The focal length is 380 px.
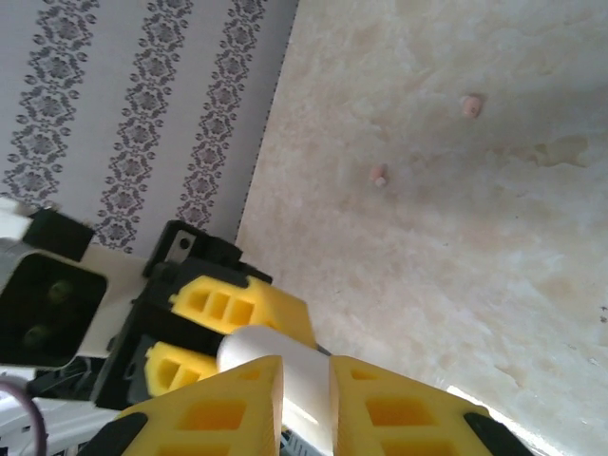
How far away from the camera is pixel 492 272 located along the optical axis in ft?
1.119

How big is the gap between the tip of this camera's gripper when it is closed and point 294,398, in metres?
0.011

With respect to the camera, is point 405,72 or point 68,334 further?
point 405,72

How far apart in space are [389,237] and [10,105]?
578mm

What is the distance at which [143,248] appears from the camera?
703mm

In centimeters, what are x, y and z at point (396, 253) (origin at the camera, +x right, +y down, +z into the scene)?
(10.6, 2.4, 42.9)

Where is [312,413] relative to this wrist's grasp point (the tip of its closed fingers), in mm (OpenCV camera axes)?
(1, 11, 1)

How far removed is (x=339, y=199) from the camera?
20.47 inches

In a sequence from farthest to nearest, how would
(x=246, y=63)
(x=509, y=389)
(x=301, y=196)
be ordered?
(x=246, y=63) > (x=301, y=196) > (x=509, y=389)

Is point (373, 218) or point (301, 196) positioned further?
point (301, 196)

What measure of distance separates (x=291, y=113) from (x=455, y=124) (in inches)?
13.04

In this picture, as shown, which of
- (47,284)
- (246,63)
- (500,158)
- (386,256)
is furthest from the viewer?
(246,63)

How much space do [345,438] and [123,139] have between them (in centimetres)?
69.1

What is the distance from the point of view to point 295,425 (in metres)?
0.098

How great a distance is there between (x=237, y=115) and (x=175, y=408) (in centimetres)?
74.5

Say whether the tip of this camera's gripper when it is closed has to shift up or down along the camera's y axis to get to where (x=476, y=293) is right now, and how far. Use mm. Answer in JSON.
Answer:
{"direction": "down", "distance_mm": 22}

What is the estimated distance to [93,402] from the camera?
16.4 cm

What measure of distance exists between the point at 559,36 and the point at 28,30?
674 millimetres

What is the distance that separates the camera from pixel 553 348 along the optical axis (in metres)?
0.294

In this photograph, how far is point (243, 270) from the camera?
7.92 inches

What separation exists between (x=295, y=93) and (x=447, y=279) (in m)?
0.435

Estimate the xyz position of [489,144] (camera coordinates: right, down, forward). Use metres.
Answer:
(0.181, -0.085, 0.363)

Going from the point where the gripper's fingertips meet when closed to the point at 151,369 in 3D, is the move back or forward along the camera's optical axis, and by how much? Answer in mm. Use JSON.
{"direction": "forward", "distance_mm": 63}

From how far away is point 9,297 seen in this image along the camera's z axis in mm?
128

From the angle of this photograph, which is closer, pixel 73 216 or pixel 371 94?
pixel 371 94

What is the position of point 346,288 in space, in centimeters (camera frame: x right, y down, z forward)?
(5.4, 7.2, 48.1)

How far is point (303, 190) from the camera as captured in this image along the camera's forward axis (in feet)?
1.933
